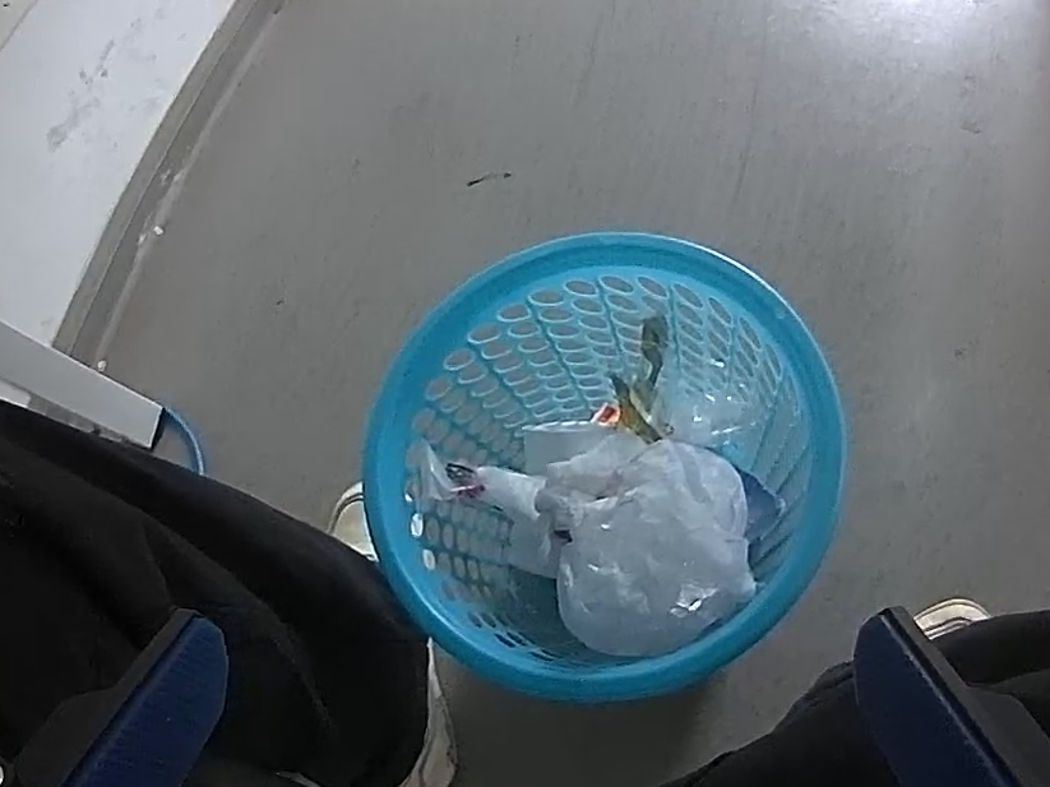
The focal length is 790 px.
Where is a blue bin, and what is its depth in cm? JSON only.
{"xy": [533, 339], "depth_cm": 51.8}
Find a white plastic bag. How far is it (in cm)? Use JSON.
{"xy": [655, 559], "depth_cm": 40.3}
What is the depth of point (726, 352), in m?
0.490
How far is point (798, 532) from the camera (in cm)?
38.4
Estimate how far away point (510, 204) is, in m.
0.782
